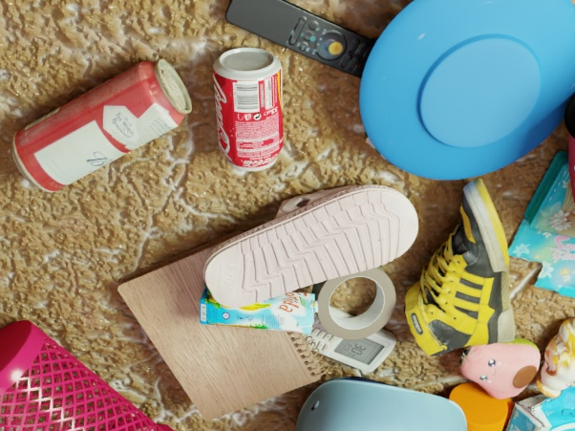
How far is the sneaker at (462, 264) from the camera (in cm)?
98.2
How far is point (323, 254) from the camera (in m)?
0.912
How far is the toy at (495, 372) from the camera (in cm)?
110.9
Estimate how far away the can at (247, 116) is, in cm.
84.1
